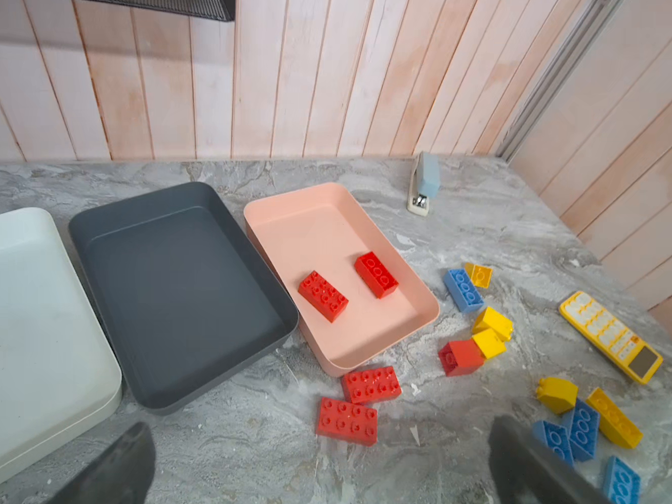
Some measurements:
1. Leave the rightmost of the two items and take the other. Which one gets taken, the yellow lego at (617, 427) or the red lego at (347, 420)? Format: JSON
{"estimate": "the red lego"}
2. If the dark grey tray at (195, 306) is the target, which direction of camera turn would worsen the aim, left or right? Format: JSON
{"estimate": "right"}
